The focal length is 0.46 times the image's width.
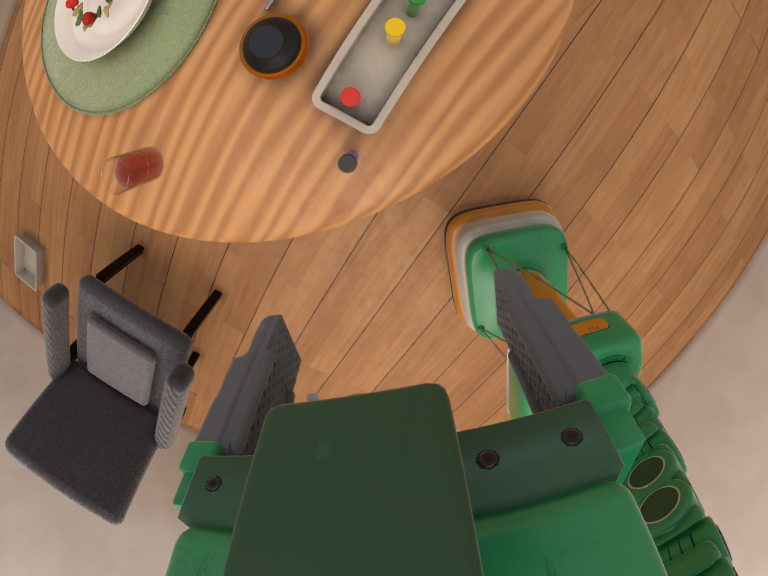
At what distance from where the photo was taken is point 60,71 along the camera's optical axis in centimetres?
42.4

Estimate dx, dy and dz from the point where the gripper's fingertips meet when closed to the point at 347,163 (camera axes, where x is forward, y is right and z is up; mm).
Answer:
(329, -56, 193)

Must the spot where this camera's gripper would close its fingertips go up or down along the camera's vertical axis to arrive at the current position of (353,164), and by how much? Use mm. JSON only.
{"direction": "up", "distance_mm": 191}

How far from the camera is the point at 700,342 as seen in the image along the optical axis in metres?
1.668

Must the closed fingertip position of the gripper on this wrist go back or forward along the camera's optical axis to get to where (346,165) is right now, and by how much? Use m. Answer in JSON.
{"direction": "forward", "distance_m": 0.330}

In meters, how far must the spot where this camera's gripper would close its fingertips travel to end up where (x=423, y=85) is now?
0.496

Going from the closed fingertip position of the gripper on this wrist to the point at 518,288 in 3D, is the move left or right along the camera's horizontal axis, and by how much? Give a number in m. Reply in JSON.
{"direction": "right", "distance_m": 0.048}

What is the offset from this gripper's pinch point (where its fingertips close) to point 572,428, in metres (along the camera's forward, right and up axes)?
(-0.097, 0.035, -0.015)

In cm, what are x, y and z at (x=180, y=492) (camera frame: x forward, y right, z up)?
(7.6, -5.7, -5.7)

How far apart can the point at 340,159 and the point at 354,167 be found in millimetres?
23

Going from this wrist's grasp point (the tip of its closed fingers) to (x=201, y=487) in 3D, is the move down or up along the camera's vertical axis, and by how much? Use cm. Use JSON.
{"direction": "down", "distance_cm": 3.3}

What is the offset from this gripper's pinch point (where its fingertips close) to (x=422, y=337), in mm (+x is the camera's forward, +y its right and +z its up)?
(1494, 178, -219)

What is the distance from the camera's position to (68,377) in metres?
1.068

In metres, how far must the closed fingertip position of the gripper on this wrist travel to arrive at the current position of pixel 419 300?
1.408

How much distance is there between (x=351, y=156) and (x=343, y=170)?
0.024m

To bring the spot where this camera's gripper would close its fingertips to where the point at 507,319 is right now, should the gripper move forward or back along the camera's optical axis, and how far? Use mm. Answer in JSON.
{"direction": "back", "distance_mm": 24}

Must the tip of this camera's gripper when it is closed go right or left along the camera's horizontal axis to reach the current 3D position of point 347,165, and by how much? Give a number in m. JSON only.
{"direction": "left", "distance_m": 0.056}

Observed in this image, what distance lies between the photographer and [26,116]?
3.352 ft

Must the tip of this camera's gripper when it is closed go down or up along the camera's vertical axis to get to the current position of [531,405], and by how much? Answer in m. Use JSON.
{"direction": "down", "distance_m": 0.026}
